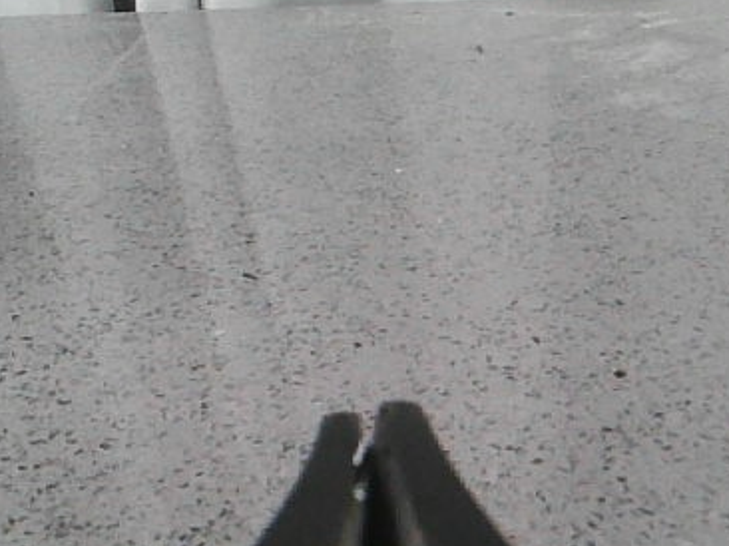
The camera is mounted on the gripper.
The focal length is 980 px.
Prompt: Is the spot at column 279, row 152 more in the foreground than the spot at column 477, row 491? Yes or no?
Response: No.

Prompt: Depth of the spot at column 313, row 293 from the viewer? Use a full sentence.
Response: In this image, the depth of the spot at column 313, row 293 is roughly 31.7 cm.

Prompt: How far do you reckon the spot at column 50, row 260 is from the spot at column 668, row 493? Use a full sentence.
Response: The distance from the spot at column 50, row 260 to the spot at column 668, row 493 is 22.3 cm.

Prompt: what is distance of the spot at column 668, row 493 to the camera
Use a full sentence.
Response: The distance between the lens and the spot at column 668, row 493 is 23.1 cm.

